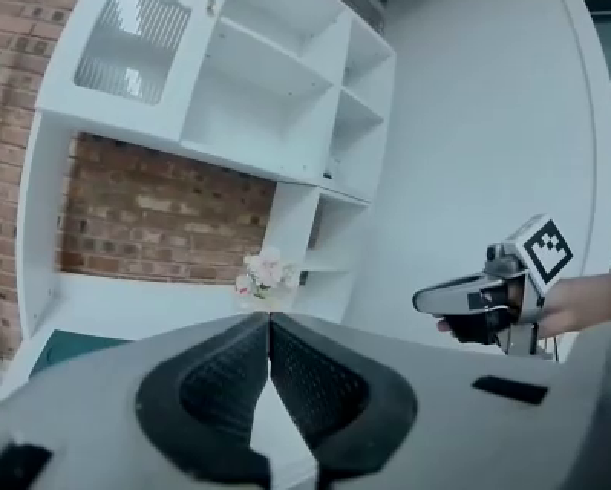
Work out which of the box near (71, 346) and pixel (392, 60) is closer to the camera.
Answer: The box near (71, 346)
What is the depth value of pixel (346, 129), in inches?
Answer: 36.4 inches
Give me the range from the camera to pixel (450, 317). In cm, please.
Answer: 27.5 centimetres
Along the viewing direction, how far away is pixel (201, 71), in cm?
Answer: 53.9 centimetres
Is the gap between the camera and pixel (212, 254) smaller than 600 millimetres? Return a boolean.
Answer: False
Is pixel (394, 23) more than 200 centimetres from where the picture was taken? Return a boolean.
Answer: False
